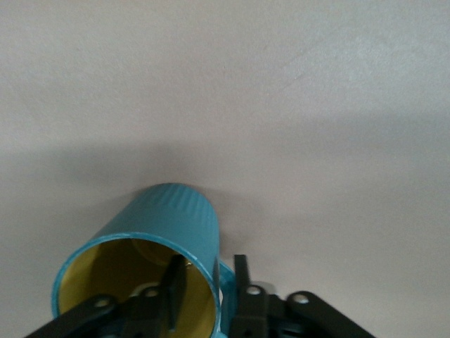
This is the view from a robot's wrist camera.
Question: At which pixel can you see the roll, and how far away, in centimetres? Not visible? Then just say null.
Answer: null

